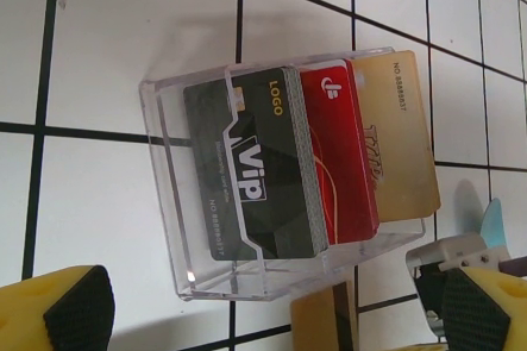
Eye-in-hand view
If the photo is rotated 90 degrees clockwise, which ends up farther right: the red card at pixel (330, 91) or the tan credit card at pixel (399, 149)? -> The red card.
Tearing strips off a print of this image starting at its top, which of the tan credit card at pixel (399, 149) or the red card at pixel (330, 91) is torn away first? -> The red card.
